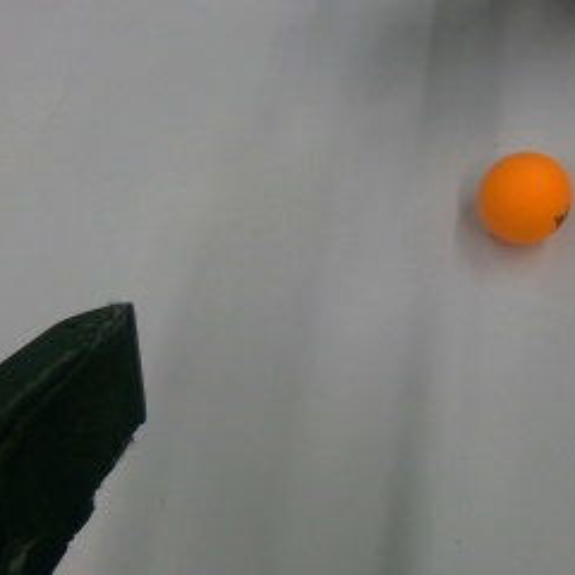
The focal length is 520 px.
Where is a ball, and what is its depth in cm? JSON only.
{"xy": [523, 200], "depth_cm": 21.6}
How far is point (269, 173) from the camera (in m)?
0.281
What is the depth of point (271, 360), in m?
0.240
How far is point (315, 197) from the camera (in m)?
0.271
